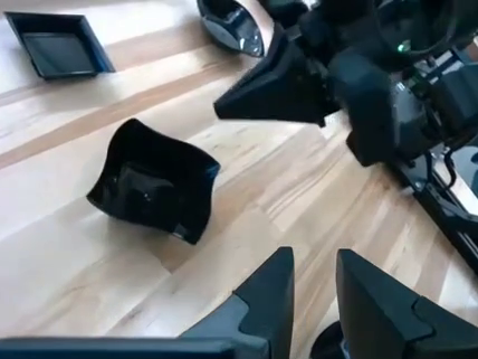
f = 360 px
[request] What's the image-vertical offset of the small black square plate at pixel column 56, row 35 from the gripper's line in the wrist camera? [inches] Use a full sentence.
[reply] The vertical component of the small black square plate at pixel column 56, row 35's offset from the gripper axis, in the wrist image, is 3.4 inches up.
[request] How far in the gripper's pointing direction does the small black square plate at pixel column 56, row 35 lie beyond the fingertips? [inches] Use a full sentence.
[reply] In the pointing direction, the distance still to close between the jaws and the small black square plate at pixel column 56, row 35 is 9.7 inches.
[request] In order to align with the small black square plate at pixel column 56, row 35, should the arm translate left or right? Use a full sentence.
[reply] The lateral correction needed for the small black square plate at pixel column 56, row 35 is to the left.
